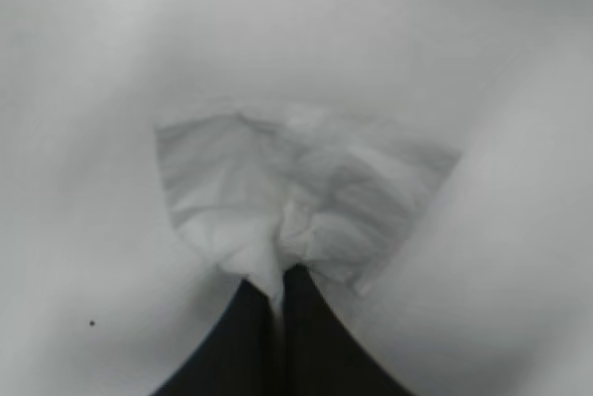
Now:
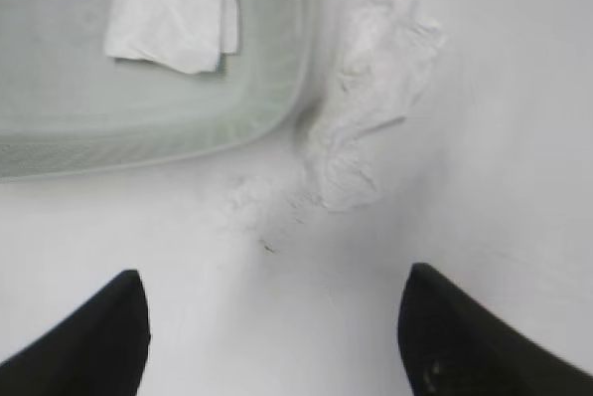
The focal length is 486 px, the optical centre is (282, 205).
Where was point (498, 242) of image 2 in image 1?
out of view
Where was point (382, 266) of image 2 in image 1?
out of view
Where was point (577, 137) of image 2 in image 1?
out of view
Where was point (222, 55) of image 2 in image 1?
out of view
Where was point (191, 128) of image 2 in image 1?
out of view
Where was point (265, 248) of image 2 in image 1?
out of view
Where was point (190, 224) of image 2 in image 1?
out of view
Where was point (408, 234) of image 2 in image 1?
out of view
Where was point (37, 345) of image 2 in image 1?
on the gripper
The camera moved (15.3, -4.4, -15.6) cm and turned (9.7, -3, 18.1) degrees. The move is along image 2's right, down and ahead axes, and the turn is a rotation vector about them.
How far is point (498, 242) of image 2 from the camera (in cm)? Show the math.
Match in image 1: out of view, so can't triangulate
Depth by eye ≈ 29.7 cm
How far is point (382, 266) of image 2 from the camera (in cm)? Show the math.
Match in image 1: out of view, so can't triangulate
Depth by eye ≈ 29.5 cm
